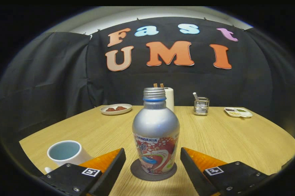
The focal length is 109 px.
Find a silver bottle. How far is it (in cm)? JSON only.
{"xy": [155, 132], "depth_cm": 14.2}
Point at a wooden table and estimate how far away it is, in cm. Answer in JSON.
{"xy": [233, 138], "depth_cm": 30.1}
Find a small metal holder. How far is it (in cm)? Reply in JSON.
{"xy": [200, 106], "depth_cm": 54.1}
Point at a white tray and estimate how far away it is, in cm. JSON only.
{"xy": [238, 112], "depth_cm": 48.5}
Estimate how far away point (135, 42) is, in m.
0.723
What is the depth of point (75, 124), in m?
0.461
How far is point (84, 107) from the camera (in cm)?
93.8
